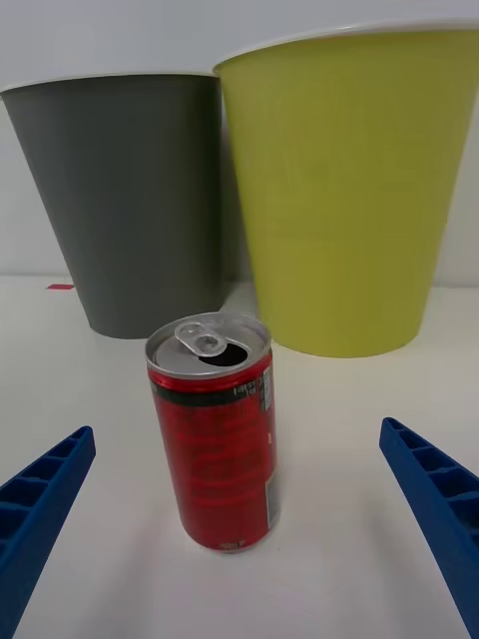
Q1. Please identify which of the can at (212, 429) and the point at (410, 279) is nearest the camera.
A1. the can at (212, 429)

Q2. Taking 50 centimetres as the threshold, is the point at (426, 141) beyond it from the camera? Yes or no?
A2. no

